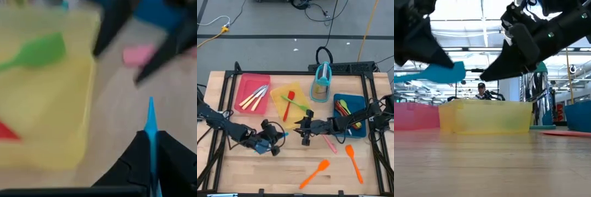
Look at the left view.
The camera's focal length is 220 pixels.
sensor-to-green spatula @ (0, 69) distance ... 30.1cm
point (87, 148) depth value ... 23.1cm
farther item, point (125, 51) vs point (93, 141) ... point (125, 51)
depth to point (13, 151) ... 23.4cm
distance camera to point (193, 55) ... 31.5cm
camera depth of point (140, 104) ... 26.2cm
